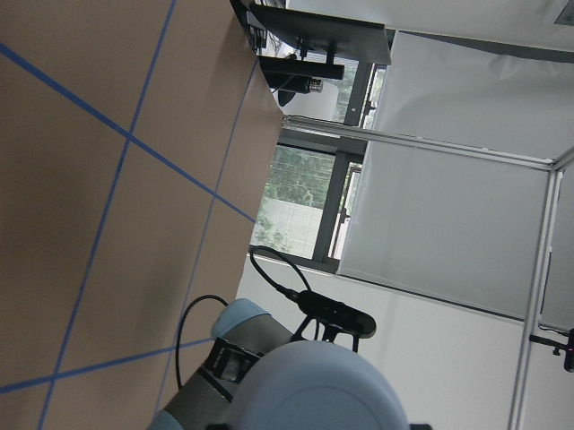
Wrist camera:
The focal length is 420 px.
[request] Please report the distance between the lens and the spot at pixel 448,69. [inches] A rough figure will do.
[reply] 111 inches
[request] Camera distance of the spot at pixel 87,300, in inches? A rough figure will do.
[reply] 27 inches
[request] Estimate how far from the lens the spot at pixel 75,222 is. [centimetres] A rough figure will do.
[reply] 63 centimetres
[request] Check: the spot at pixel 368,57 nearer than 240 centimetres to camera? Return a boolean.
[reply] True
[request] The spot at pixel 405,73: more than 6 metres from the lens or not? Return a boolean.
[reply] False
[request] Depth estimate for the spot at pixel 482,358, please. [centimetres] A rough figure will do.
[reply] 234 centimetres
